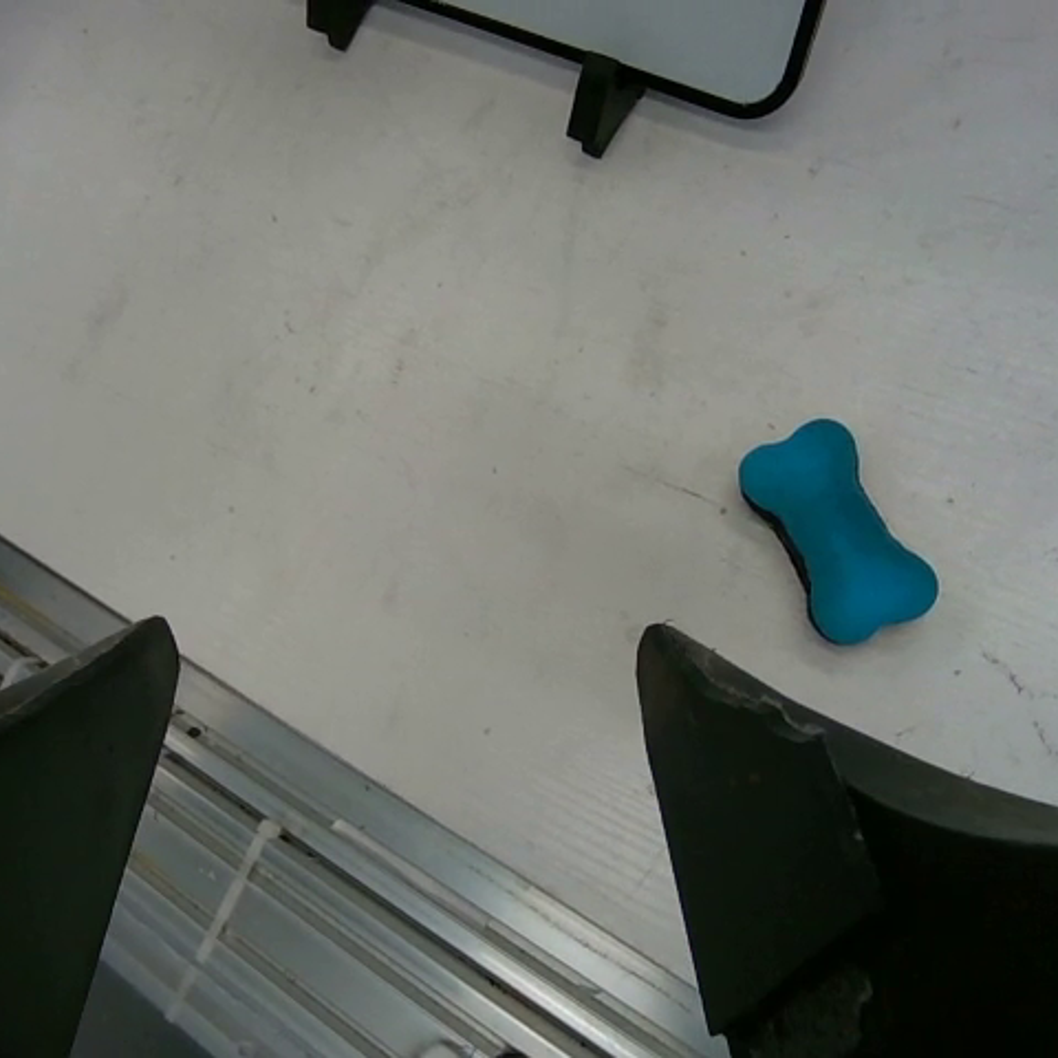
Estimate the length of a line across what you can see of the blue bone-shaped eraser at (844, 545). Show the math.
Actual size ~ 6.9 cm
Edge pixels: (786, 438), (888, 626)
Apparent size = sqrt((888 - 786)**2 + (626 - 438)**2) = 214 px
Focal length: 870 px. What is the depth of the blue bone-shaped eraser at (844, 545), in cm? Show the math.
Depth = focal length * actual size / apparent size = 870 * 6.9 / 214 = 28.1 cm
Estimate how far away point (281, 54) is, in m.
0.420
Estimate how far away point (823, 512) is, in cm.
28.2
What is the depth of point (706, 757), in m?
0.113
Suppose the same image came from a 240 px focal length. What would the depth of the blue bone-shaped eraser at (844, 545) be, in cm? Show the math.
Depth = focal length * actual size / apparent size = 240 * 6.9 / 214 = 7.7 cm
